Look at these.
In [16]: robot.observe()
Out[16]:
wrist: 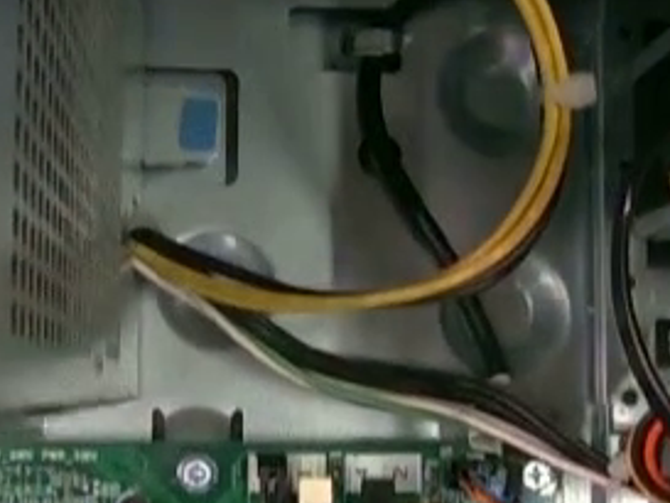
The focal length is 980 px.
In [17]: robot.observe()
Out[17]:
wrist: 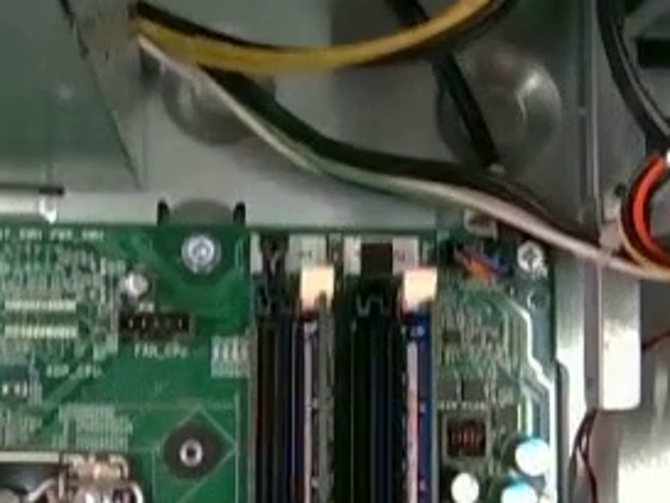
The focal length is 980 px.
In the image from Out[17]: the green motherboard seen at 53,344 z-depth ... 0.21 m.
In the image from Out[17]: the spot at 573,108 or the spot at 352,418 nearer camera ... The spot at 352,418.
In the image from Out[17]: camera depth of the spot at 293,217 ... 0.22 m.
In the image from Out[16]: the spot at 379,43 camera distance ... 0.22 m.
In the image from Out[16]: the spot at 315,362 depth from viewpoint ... 0.20 m.
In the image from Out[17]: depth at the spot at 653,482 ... 0.23 m.
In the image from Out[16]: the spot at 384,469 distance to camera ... 0.21 m.
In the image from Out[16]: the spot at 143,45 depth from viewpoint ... 0.22 m.
